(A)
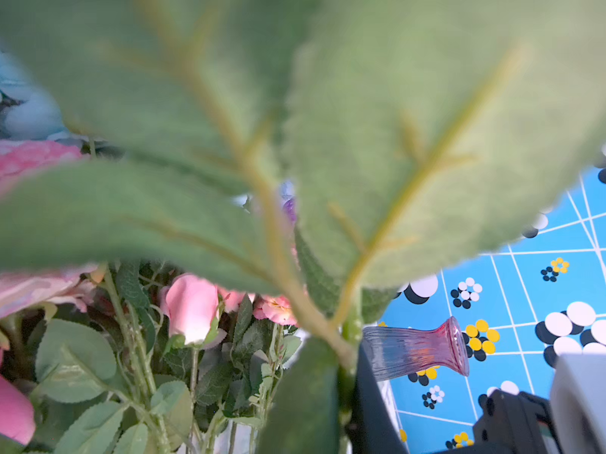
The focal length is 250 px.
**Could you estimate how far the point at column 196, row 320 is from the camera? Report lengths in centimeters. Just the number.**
23.8

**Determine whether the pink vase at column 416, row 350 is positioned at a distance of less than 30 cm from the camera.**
No.

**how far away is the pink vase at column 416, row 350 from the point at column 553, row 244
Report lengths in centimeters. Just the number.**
40.2

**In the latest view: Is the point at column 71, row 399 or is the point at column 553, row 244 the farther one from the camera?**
point at column 553, row 244

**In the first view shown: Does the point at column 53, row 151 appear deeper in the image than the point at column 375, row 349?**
No.

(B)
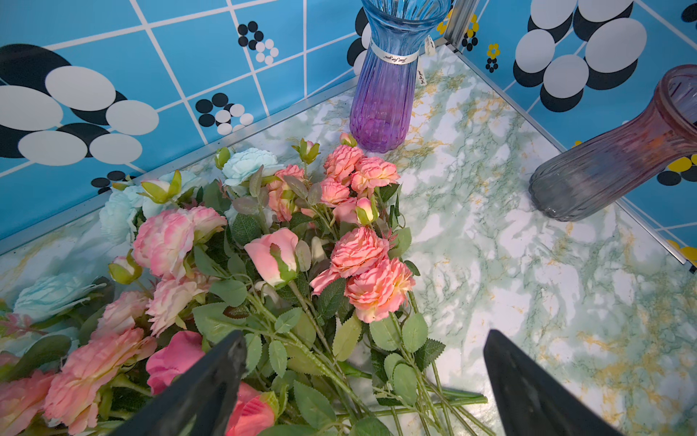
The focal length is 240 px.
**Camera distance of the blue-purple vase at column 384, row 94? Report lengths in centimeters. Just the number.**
34.3

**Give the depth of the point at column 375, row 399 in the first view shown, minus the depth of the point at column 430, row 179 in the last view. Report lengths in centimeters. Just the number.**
-37.0

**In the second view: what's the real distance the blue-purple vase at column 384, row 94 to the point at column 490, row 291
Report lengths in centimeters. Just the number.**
31.4

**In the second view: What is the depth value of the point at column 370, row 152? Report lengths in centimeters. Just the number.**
44.5

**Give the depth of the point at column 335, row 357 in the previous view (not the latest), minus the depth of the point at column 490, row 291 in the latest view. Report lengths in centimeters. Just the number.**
-29.3

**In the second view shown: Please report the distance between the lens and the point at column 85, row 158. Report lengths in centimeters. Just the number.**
35.4

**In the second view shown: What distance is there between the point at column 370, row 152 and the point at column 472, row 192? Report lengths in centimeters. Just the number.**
19.5

